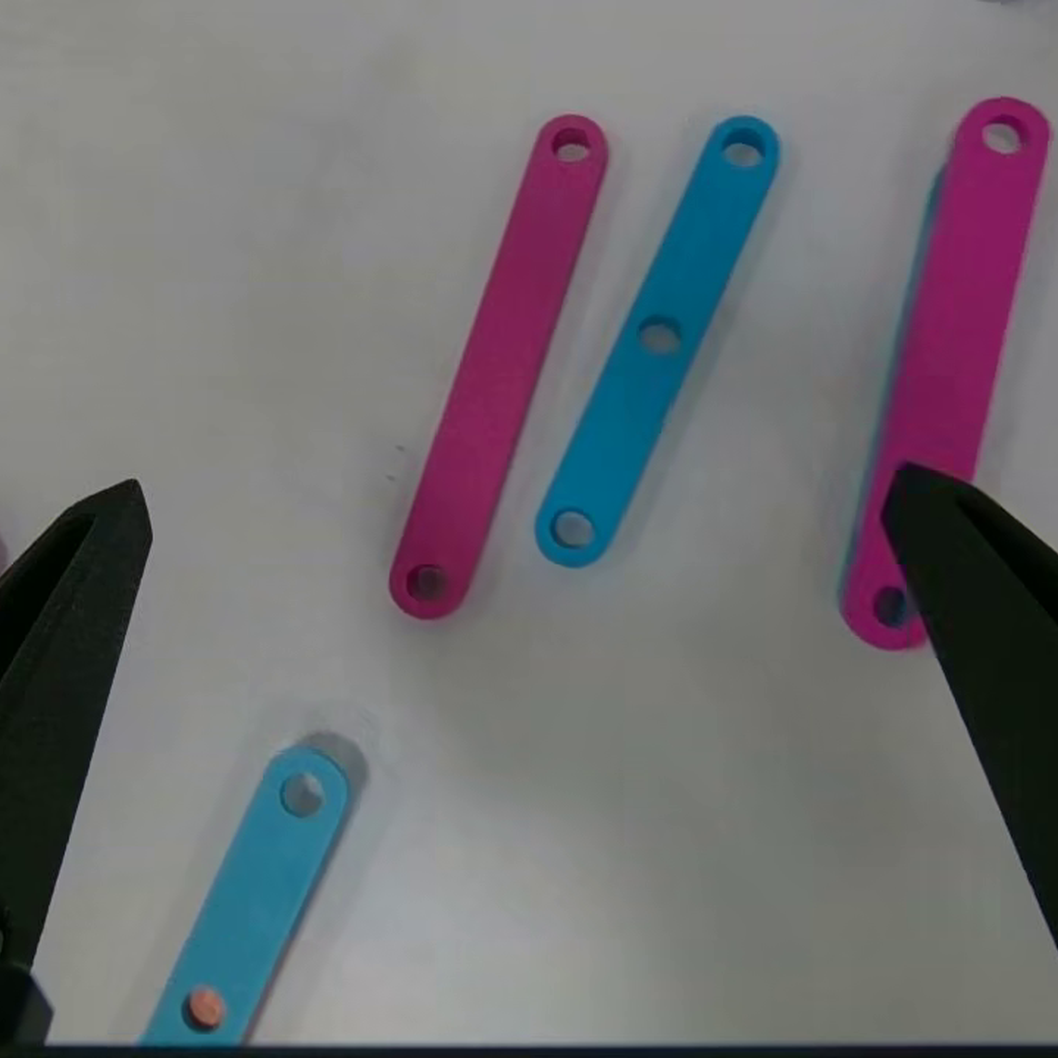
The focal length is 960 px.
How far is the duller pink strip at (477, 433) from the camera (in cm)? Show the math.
Real span ≈ 12.7 cm
Edges: (417, 616), (583, 118)
Apparent span = sqrt((583 - 417)^2 + (616 - 118)^2) = 525 px
Depth = focal length * real span / apparent span = 960 * 12.7 / 525 = 23.2 cm
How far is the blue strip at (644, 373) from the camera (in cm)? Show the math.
Real span ≈ 11.7 cm
Edges: (559, 564), (758, 121)
Apparent span = sqrt((758 - 559)^2 + (564 - 121)^2) = 486 px
Depth = focal length * real span / apparent span = 960 * 11.7 / 486 = 23.1 cm
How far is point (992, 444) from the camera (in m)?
0.22
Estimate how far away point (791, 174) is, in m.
0.23
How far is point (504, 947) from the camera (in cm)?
21.0
